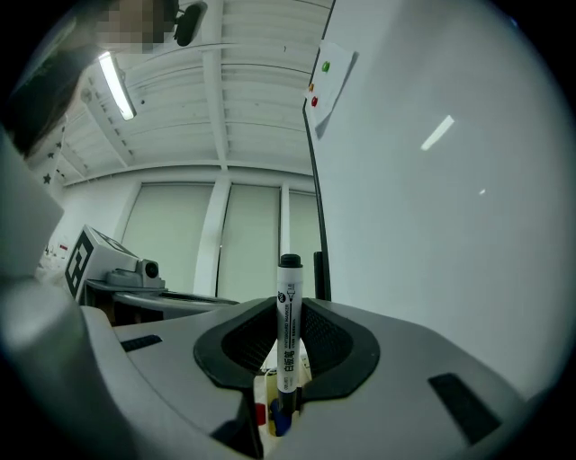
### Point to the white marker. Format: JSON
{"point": [288, 328]}

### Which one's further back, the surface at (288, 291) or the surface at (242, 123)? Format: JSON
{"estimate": "surface at (242, 123)"}

